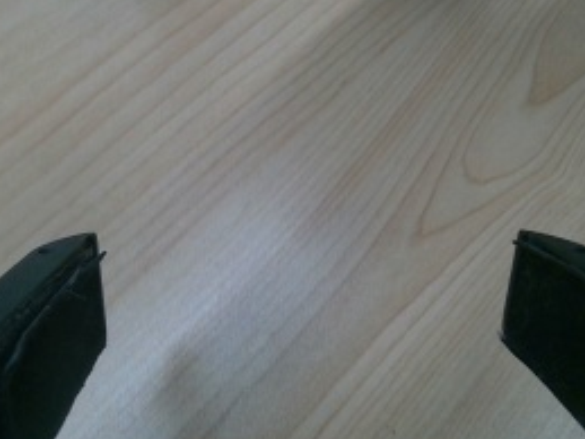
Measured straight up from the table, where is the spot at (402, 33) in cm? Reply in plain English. Measured up from the table, the spot at (402, 33) is at 0.0 cm.
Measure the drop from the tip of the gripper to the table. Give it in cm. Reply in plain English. The fingertips are 4.2 cm off the table.
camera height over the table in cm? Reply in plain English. The lens's height over the table is 14.9 cm.
